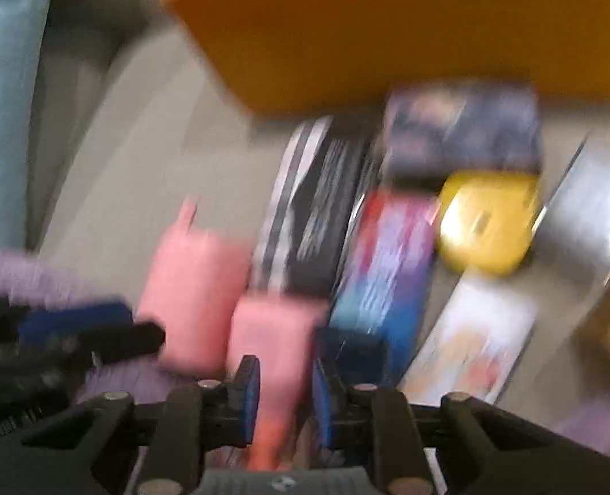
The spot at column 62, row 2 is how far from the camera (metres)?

0.419 metres, roughly.

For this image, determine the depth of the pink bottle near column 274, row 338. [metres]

0.200 metres.

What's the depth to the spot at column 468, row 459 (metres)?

Somewhere near 0.066 metres.

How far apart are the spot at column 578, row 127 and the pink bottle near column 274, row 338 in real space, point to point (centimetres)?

About 21.5 centimetres.

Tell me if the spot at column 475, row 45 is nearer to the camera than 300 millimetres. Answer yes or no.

Yes.

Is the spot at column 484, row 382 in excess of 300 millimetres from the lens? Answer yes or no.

No.

